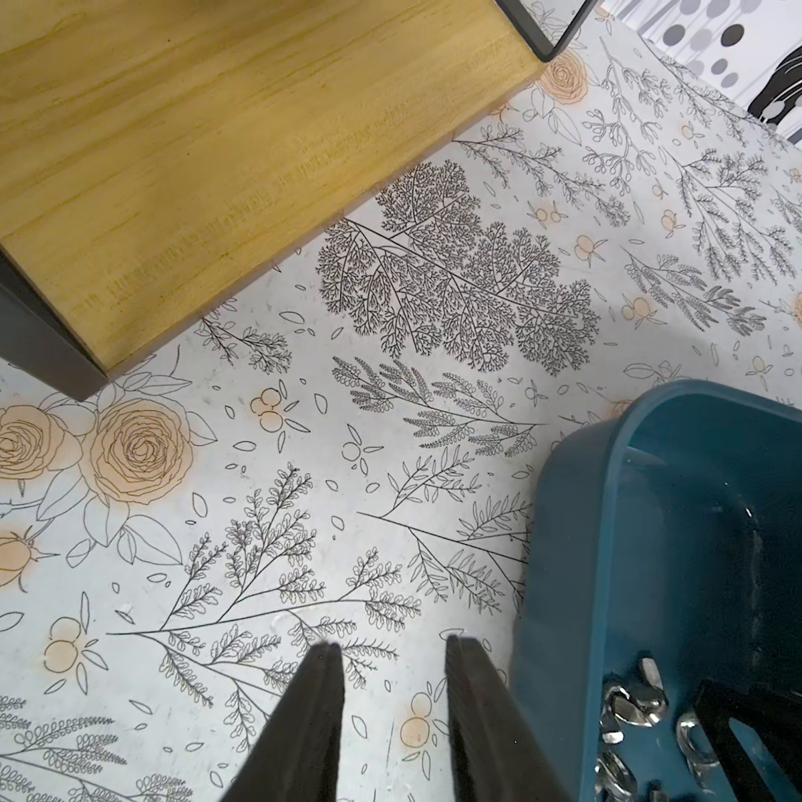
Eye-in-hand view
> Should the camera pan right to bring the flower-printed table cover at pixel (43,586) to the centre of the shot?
no
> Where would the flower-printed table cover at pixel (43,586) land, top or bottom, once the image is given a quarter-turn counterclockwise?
bottom
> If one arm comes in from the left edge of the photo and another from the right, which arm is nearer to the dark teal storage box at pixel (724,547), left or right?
right
